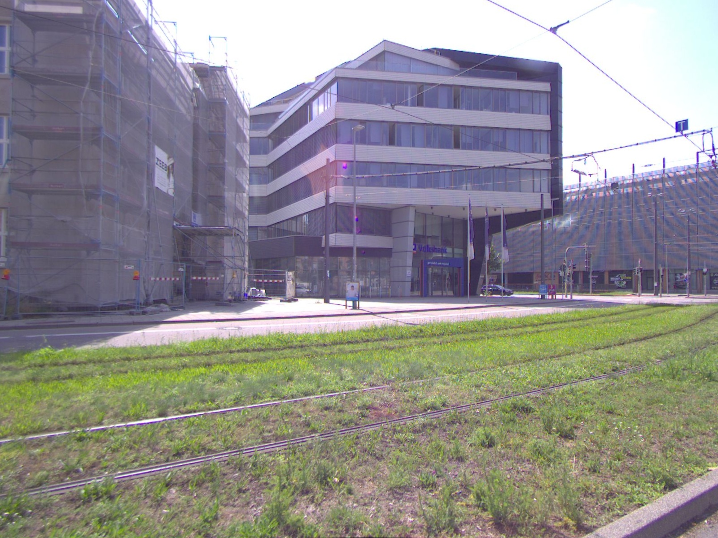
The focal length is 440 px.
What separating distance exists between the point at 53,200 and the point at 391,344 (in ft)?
50.5

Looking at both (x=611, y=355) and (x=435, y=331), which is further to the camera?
(x=435, y=331)

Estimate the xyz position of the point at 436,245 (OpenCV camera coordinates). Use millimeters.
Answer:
(8328, -2354, 46940)

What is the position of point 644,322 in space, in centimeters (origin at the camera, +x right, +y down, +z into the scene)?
(917, 165, 1396)

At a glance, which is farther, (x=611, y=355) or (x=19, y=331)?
(x=19, y=331)

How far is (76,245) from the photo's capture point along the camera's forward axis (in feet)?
53.6

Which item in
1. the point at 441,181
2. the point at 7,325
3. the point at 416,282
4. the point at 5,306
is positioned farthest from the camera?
the point at 416,282

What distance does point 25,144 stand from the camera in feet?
55.5

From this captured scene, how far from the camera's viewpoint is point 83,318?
14.1 m

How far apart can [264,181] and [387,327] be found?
47.2 m

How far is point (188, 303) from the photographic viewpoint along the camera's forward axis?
2156 cm

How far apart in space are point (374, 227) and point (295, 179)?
33.8 ft

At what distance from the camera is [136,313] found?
15.9 meters

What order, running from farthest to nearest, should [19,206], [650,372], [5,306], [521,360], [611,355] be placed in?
[19,206]
[5,306]
[611,355]
[521,360]
[650,372]

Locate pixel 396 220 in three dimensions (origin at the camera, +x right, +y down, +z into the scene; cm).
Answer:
(357, -448, 4237)

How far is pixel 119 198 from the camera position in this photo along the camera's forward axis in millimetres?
17601

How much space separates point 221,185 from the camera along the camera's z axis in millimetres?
28272

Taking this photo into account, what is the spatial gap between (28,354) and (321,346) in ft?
17.1

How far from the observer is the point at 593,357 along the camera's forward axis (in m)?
7.95

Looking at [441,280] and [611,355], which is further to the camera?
[441,280]

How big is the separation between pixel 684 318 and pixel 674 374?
12.4m

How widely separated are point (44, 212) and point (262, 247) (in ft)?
90.7

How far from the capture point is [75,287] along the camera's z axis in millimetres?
17451
